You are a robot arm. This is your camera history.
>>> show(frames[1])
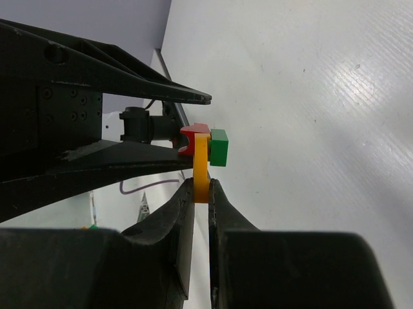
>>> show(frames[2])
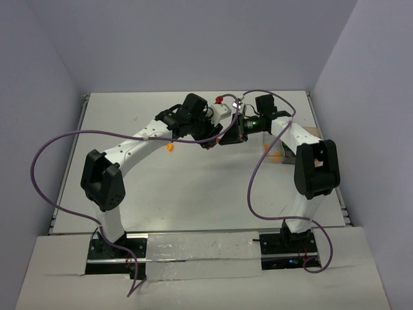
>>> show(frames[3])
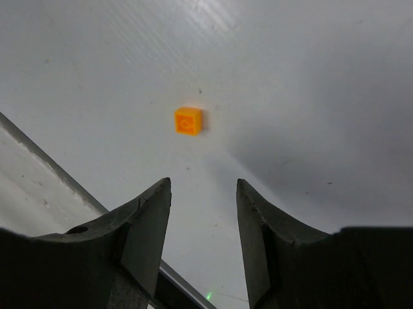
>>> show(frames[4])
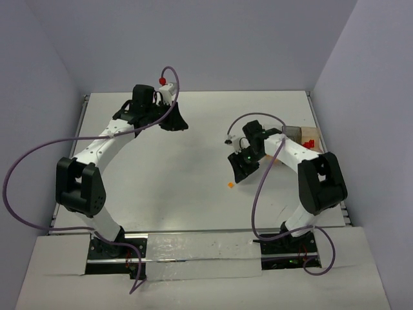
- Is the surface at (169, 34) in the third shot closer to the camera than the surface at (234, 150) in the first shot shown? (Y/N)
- Y.
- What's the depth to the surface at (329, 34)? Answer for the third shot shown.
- 12.6 centimetres.
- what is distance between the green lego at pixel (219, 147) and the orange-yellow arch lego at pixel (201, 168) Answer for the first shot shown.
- 2.3 centimetres.
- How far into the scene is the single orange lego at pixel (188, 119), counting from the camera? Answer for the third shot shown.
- 17.4 centimetres.
